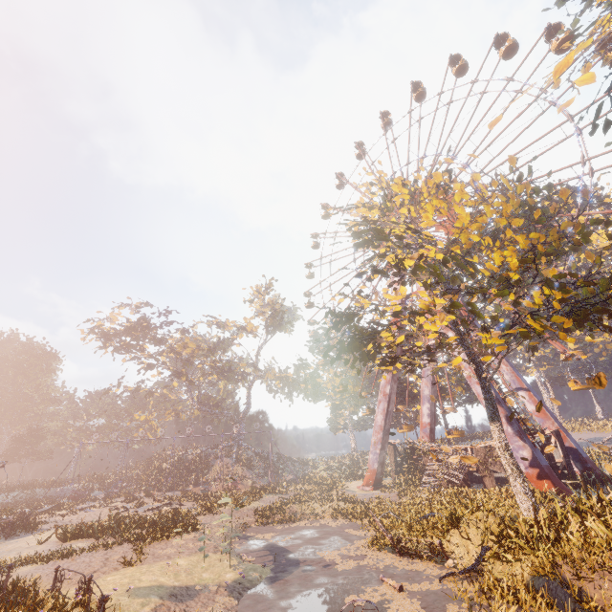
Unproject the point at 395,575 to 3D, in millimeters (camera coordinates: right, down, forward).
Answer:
(3235, 9738, 11070)

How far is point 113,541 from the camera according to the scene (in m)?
15.1

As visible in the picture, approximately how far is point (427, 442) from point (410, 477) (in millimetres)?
7973

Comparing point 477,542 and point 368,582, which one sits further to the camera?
point 477,542

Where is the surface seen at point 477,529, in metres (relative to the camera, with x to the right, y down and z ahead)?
(6.45, 8.39, 11.49)

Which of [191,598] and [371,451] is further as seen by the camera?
[371,451]

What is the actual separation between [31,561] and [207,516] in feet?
30.8

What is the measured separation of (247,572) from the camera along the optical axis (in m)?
11.8

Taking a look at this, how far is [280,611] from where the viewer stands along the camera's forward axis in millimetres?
9062

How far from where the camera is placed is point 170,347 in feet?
151

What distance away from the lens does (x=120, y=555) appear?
1345 cm

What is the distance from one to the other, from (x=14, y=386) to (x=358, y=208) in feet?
267

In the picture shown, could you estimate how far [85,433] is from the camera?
74000mm

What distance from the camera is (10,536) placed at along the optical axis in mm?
18453

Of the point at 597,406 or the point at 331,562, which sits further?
the point at 597,406

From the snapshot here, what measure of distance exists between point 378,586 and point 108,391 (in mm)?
49755

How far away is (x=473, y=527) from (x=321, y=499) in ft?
45.1

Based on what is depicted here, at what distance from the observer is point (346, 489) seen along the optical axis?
96.8 feet

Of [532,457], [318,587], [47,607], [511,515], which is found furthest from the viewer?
[532,457]

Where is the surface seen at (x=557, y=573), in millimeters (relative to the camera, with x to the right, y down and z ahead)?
(6953, 7404, 8477)

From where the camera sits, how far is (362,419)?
6794cm

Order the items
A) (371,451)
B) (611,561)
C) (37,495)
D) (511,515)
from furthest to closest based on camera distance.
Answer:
(37,495) → (371,451) → (511,515) → (611,561)

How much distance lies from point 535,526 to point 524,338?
6429mm
